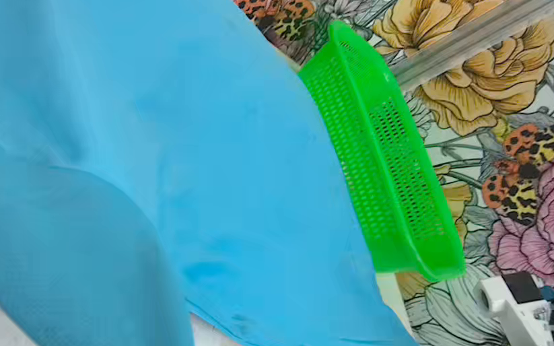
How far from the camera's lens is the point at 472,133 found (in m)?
0.884

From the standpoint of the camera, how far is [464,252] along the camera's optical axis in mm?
793

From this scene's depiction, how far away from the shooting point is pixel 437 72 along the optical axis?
3.074 feet

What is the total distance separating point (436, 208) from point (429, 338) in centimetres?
21.4

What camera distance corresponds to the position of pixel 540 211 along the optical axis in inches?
31.61

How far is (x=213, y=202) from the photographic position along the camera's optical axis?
326 millimetres

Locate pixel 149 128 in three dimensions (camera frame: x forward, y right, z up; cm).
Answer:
(28.3, -8.3, 2.7)

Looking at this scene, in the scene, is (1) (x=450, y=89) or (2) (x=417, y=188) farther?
(1) (x=450, y=89)

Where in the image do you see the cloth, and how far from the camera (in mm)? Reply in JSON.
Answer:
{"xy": [43, 100], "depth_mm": 208}

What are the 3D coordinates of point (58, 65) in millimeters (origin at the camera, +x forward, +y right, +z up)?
(215, -110, 51)

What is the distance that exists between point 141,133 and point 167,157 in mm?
25

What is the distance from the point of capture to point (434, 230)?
0.808 meters

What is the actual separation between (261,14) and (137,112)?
498mm

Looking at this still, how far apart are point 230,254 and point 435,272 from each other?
1.283 ft

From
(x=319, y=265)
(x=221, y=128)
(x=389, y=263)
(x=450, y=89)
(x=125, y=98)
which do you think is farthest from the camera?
(x=450, y=89)

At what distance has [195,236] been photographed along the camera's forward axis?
31.3 cm

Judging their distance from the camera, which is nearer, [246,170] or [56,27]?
[56,27]

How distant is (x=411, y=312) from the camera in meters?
0.862

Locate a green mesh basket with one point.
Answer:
(385, 149)
